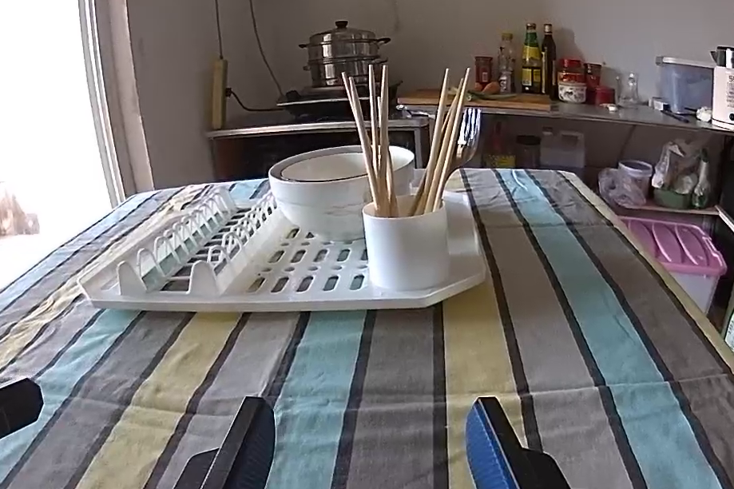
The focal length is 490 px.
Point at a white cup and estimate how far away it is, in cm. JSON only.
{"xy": [407, 250], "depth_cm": 37.2}
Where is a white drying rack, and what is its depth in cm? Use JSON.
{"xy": [305, 275], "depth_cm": 43.8}
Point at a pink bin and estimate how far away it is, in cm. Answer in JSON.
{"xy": [682, 246], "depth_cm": 132.2}
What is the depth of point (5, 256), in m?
2.603
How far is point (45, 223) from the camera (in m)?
2.694
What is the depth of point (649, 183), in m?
1.463
